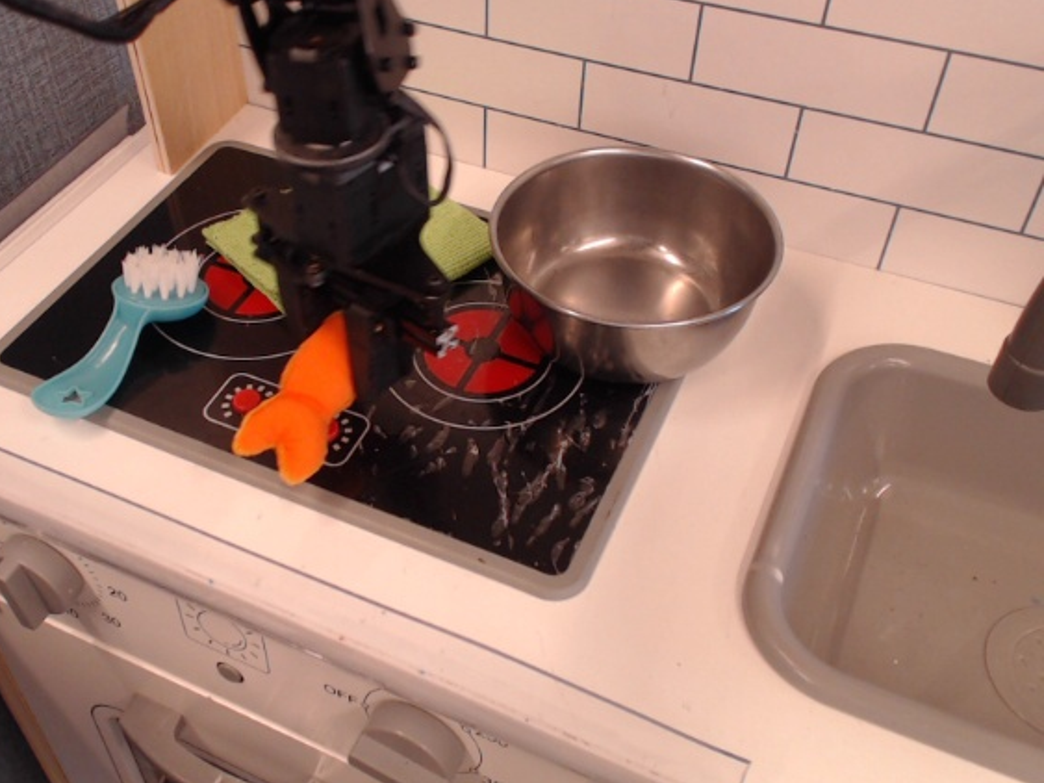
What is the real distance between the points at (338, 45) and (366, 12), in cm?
2.0
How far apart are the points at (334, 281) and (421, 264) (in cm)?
4.3
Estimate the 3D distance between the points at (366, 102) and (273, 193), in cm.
7.9
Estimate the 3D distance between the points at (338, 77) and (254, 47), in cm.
3.0
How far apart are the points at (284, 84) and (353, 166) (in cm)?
3.4
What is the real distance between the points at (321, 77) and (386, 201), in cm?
5.8
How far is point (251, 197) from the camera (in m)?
0.440
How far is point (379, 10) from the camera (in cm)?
35.9
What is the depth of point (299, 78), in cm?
36.4
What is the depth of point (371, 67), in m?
0.359
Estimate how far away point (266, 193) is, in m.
0.441
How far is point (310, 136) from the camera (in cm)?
37.8
